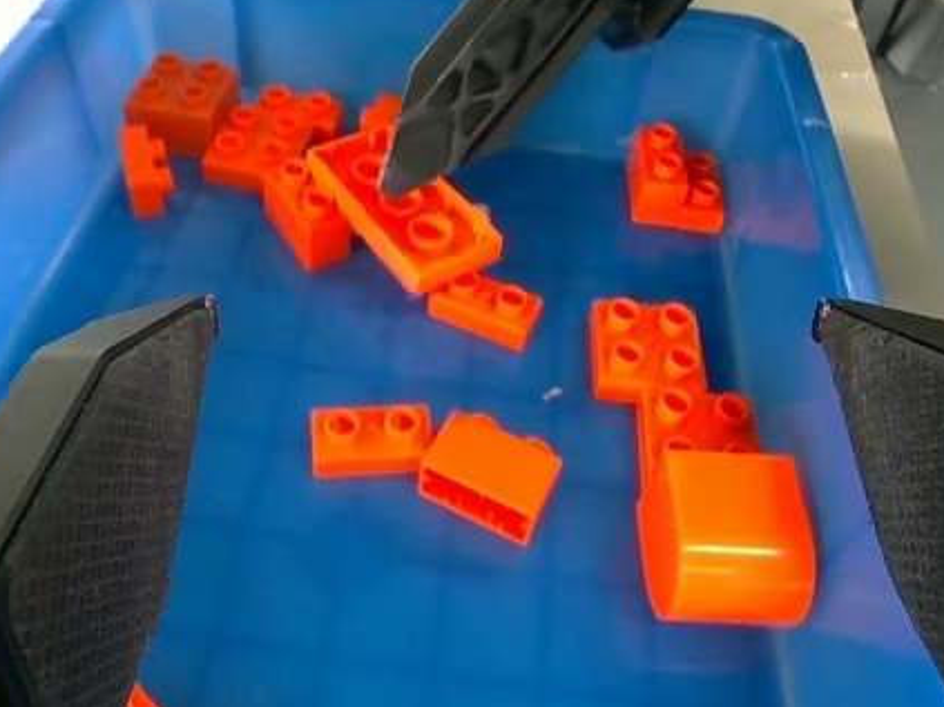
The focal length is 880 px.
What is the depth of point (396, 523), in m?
0.22
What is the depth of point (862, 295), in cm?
18.9
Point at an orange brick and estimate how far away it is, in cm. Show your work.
Position in the image: (376, 440)
Edge pixels: (313, 443), (431, 438)
Apparent size = √((431 - 313)² + (443 - 438)²) = 118 px
Physical size ≈ 3.0 cm
Depth = focal length × physical size / apparent size = 880 × 3.0 / 118 = 22.4 cm
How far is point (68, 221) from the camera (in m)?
0.28
